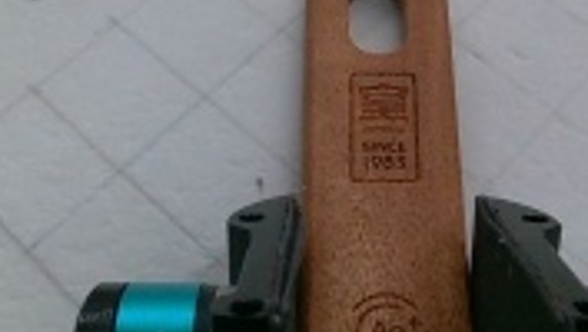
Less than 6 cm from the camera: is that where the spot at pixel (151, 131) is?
no
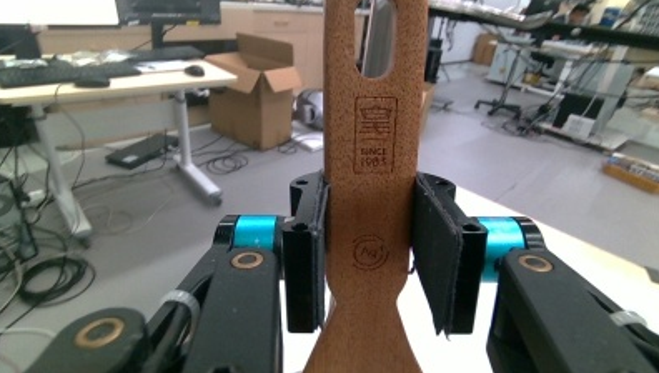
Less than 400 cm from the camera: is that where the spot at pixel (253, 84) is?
yes
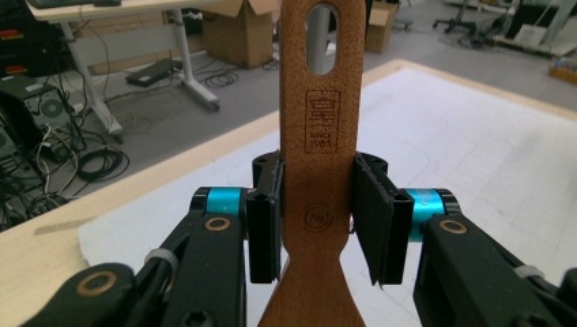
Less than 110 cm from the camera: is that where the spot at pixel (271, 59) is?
no
